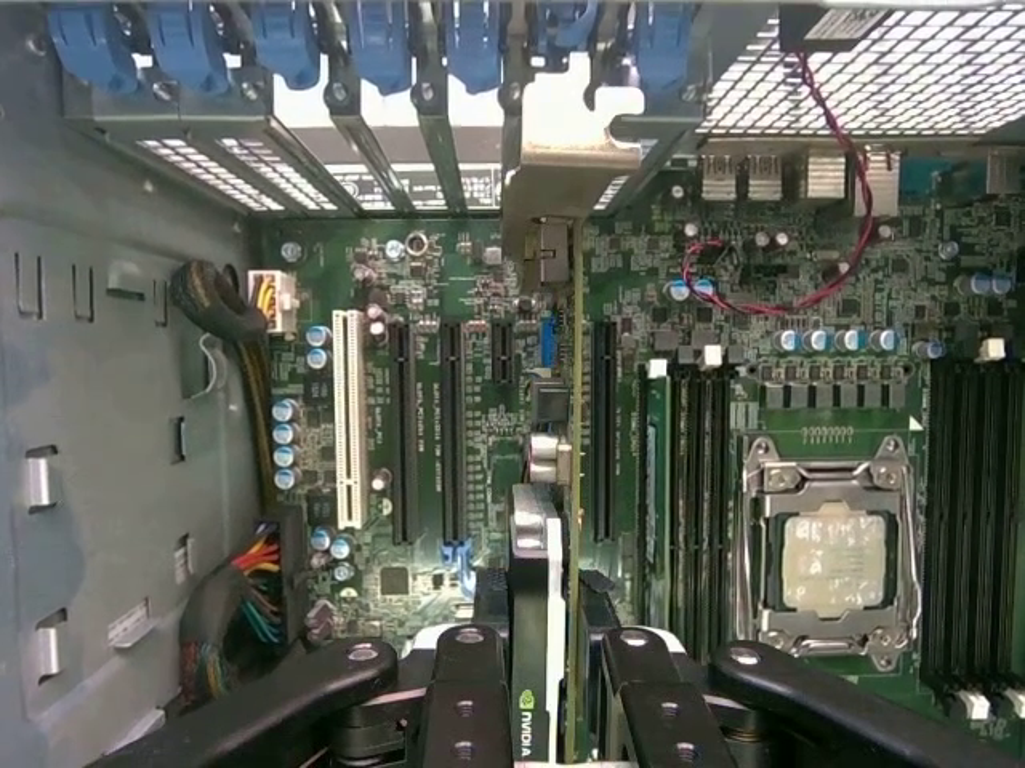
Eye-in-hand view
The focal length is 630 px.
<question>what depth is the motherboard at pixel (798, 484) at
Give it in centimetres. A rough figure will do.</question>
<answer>Approx. 26 centimetres</answer>
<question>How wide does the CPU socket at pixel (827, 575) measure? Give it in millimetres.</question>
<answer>Approx. 76 millimetres</answer>
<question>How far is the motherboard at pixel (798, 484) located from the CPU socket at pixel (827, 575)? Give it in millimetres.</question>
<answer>Approx. 40 millimetres</answer>
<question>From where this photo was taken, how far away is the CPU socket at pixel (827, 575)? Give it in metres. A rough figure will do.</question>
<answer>Approx. 0.26 metres</answer>
